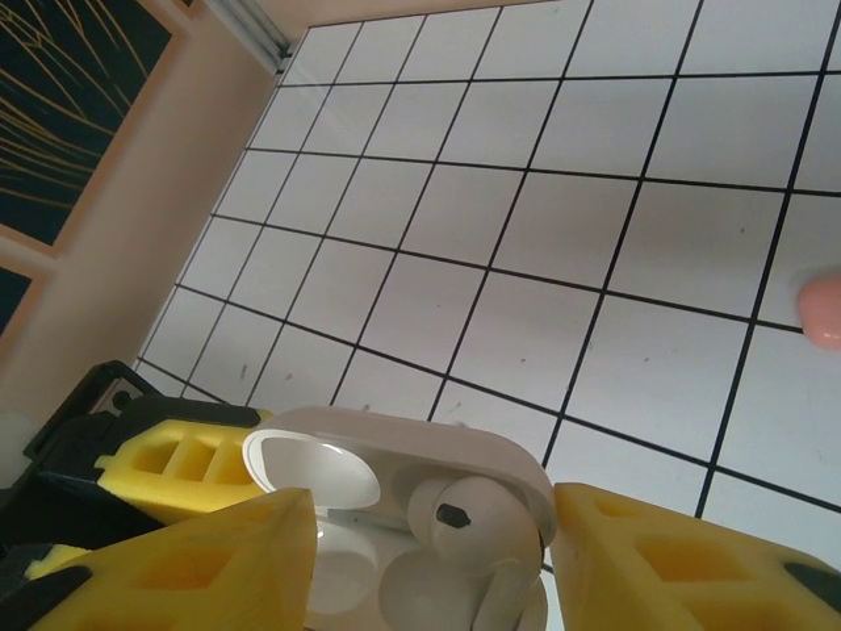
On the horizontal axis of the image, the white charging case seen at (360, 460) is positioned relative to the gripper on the left.
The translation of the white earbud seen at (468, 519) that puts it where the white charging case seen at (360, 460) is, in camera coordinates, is 1.8 cm to the left, 0.5 cm up and 1.3 cm forward.
